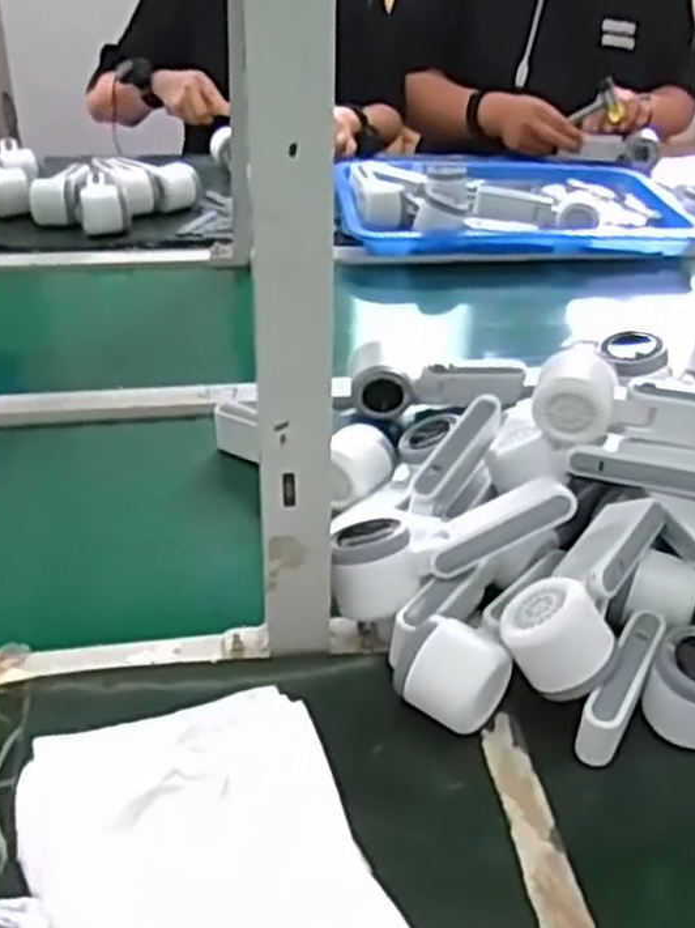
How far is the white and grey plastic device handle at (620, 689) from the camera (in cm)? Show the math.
Edge pixels: (652, 612), (585, 764)
Real span ≈ 10.3 cm
Span in the image = √((652 - 585)² + (764 - 612)²) = 166 px
Focal length ≈ 970 px
Depth = focal length · real span / span in the image = 970 · 10.3 / 166 = 60.2 cm
